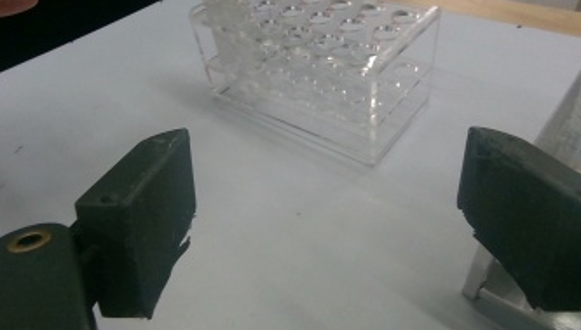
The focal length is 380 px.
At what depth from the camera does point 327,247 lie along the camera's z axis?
20.5 cm

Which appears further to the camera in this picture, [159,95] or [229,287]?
[159,95]

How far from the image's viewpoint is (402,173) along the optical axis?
9.28 inches

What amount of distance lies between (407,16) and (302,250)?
0.512 ft

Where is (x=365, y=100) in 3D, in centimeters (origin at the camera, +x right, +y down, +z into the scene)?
(4.4, -3.8, 22.1)

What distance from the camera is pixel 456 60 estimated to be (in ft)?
1.035

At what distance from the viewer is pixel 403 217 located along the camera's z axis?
213mm

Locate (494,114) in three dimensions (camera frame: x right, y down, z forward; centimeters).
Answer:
(14.4, -3.6, 26.3)

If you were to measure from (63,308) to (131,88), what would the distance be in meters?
0.327

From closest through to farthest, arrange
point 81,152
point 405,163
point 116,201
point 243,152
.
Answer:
point 116,201 < point 405,163 < point 243,152 < point 81,152

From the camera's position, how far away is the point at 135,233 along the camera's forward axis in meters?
0.071

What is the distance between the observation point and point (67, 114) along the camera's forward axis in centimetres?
32.7

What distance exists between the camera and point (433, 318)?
17.2 centimetres

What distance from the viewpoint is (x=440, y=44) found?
0.336 metres

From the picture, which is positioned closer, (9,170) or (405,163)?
(405,163)

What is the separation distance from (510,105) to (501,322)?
165 millimetres

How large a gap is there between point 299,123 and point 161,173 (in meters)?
0.193
